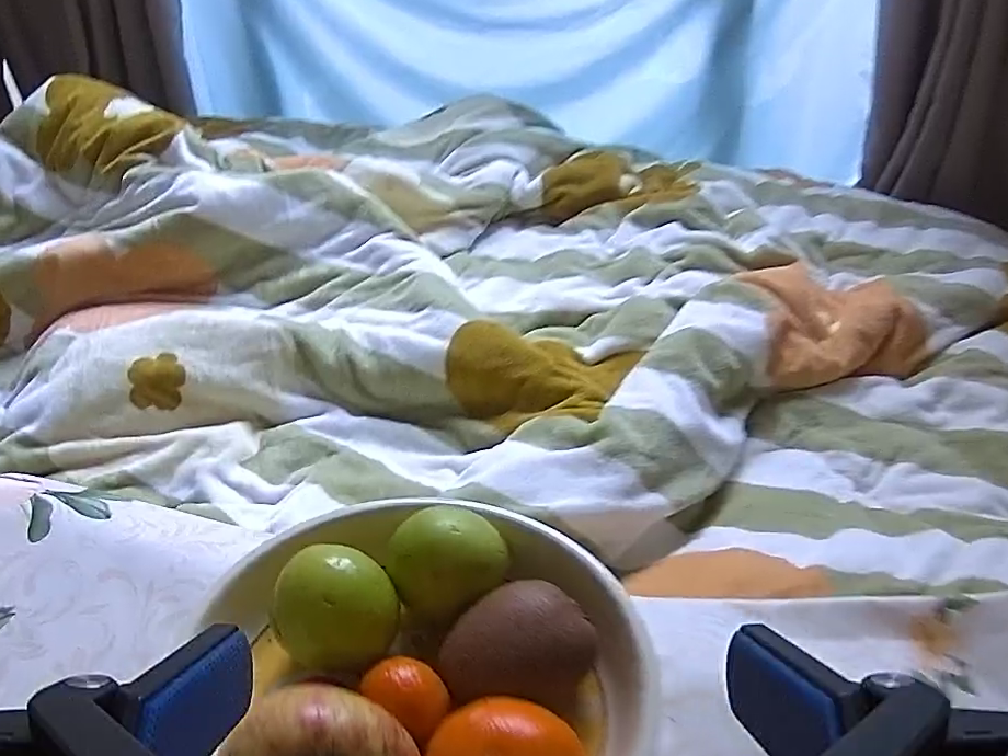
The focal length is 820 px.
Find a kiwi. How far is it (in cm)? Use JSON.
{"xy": [519, 642], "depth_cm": 30.2}
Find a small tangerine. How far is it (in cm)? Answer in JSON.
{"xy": [408, 697], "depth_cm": 29.0}
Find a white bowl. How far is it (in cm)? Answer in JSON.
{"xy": [632, 645], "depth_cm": 30.7}
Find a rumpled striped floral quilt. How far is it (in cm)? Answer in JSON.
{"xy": [473, 339], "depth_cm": 74.2}
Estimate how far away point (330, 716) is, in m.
0.25
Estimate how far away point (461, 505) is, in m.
0.37
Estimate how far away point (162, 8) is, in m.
1.25
